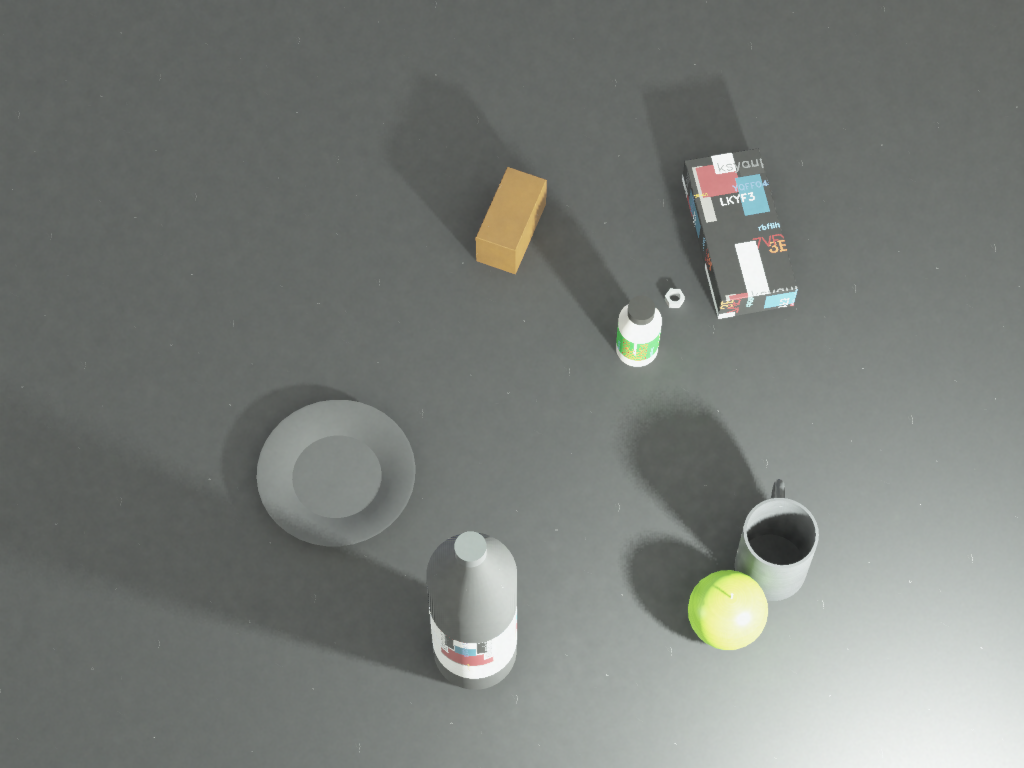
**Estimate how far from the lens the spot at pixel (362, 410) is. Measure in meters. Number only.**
2.47

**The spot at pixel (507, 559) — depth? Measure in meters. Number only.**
2.15

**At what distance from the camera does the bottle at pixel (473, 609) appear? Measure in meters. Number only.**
2.13

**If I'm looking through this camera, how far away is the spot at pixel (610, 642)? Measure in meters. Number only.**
2.37

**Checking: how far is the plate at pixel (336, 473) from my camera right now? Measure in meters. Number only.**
2.45

